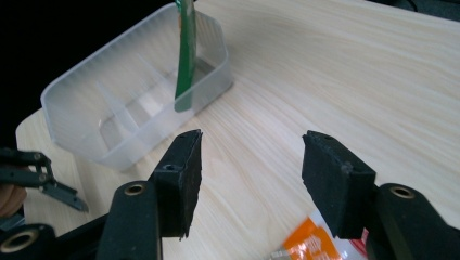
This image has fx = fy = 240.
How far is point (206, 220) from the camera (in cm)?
25.3
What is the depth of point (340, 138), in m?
0.26
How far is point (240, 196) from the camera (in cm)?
25.8
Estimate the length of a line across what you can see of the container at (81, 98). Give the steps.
Real size ≈ 23.5 cm
Edges: (60, 145), (221, 33)
Apparent size = √((221 - 60)² + (145 - 33)²) = 196 px
